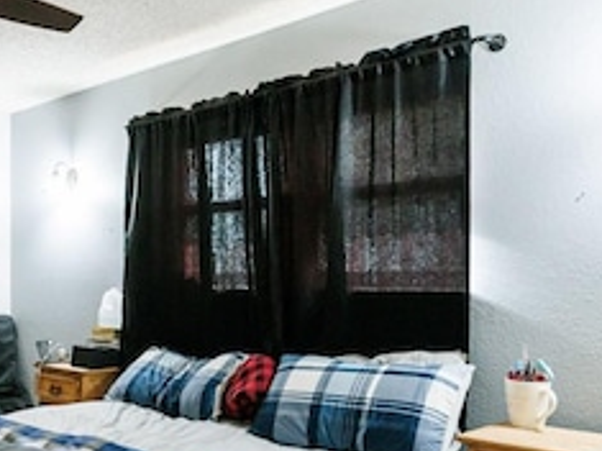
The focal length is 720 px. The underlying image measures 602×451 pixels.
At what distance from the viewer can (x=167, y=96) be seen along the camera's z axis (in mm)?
4128

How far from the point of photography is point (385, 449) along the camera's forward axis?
8.48ft

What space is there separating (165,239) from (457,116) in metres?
1.63

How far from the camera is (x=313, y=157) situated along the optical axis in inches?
135

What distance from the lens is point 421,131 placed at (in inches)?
125

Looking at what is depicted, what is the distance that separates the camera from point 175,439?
2.71 m

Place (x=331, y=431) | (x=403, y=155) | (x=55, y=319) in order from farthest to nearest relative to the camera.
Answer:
(x=55, y=319), (x=403, y=155), (x=331, y=431)

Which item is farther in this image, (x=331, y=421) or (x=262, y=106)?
(x=262, y=106)

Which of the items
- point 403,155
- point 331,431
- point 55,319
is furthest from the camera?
point 55,319

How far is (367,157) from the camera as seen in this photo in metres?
3.27

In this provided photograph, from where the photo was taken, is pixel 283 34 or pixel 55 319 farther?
pixel 55 319

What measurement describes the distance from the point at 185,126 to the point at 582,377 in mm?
2202

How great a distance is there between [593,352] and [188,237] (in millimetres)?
1951

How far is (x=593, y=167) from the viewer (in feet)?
9.36

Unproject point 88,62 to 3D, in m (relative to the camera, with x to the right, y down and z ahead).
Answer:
(-1.23, -0.93, 4.07)

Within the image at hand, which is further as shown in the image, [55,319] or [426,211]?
[55,319]

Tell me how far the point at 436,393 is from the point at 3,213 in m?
3.53

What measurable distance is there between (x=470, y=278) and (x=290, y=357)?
0.77 metres

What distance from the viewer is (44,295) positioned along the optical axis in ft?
15.5

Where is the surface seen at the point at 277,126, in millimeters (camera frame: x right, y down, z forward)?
(-138, -458, 3547)

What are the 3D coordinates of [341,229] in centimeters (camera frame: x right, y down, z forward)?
(15, 3, 328)

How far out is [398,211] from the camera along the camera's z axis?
10.5ft

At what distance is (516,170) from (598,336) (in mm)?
664
